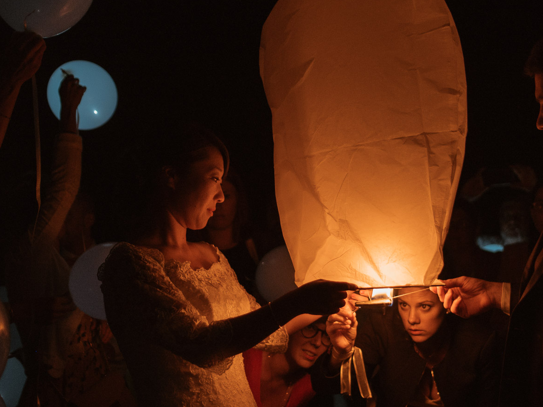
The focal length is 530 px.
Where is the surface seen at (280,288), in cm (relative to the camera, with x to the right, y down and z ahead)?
(5, 44, 277)

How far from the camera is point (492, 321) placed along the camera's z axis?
2.33 meters

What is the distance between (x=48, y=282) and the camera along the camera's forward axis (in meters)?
2.58

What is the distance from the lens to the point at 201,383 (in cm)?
151

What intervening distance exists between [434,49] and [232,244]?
5.89 ft

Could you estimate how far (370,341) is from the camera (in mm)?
2390

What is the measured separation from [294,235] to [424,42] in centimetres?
67

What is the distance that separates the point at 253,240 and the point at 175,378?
183cm

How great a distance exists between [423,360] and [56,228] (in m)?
1.74

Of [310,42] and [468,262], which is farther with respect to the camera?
[468,262]

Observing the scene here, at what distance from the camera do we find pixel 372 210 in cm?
142

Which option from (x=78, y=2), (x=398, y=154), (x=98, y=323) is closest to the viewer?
(x=398, y=154)

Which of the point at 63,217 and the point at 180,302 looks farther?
the point at 63,217

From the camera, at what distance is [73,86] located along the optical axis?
256 cm

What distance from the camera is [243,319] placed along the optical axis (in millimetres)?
1402

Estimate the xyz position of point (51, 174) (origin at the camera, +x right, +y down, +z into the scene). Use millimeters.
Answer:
(-966, -130, 2477)

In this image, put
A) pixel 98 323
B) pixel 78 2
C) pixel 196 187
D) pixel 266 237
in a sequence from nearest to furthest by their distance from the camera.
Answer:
pixel 196 187
pixel 78 2
pixel 98 323
pixel 266 237

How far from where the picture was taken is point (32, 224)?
263 cm

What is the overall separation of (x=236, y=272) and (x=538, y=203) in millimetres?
1867

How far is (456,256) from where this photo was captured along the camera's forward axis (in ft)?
9.23

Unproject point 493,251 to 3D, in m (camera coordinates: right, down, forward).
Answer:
(1.47, 0.32, 3.35)

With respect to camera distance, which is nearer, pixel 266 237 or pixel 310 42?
pixel 310 42

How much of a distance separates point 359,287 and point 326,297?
0.43ft
